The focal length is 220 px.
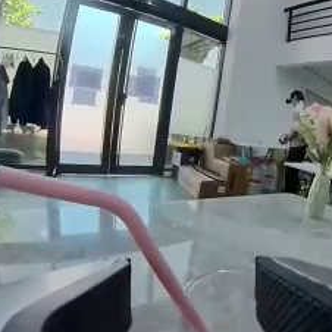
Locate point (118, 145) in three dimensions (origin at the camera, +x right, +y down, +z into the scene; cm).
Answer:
(-70.1, -28.7, 324.5)

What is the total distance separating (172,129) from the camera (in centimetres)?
352.0

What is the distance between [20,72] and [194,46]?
2.577 meters

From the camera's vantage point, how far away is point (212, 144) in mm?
3300

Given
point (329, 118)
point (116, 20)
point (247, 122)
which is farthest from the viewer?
point (247, 122)

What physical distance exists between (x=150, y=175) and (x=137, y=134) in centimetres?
69.1

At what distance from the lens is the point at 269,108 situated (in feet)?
13.086

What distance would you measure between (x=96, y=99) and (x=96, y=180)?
110.3 centimetres

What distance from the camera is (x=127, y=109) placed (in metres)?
3.162

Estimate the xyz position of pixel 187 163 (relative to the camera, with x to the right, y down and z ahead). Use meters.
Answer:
(0.331, -0.034, 3.464)

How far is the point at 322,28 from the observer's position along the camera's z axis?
297.5 cm

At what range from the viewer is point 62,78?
8.758 ft

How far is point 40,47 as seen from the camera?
2.445 metres

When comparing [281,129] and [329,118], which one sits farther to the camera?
[281,129]

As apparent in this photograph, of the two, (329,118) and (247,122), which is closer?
(329,118)

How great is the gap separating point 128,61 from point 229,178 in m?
2.230

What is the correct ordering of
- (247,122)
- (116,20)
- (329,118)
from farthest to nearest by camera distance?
(247,122) > (116,20) > (329,118)

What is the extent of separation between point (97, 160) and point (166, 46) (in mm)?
2010

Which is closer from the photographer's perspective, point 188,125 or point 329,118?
point 329,118

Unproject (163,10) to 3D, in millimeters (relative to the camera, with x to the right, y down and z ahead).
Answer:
(-97, -2332, 2923)

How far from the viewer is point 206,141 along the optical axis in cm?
344.2

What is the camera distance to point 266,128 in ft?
13.364

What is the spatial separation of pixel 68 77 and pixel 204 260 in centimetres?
301.8
